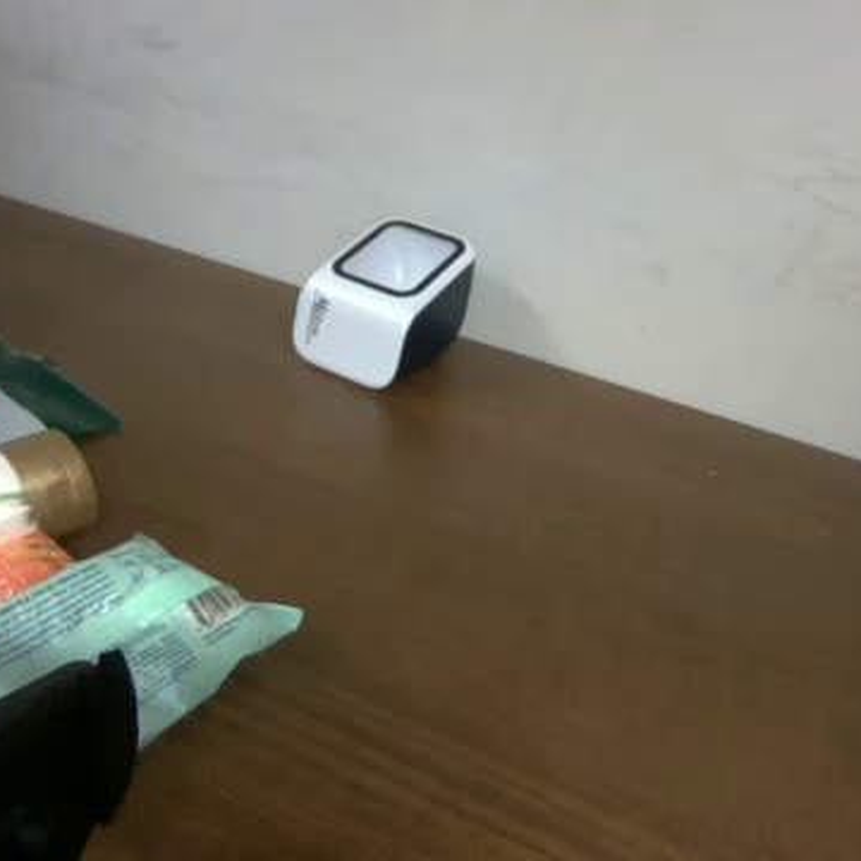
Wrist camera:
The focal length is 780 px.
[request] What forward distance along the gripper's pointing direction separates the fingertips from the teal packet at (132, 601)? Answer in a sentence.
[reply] Counting only the direction the gripper points, the teal packet at (132, 601) is ahead of the jaw tips by 16.0 cm.
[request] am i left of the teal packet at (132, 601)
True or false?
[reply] false
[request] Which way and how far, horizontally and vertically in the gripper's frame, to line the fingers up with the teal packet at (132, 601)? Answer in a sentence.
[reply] In the gripper frame, pointing the fingers straight at the teal packet at (132, 601) calls for a shift of 13.6 cm left and 10.5 cm down.
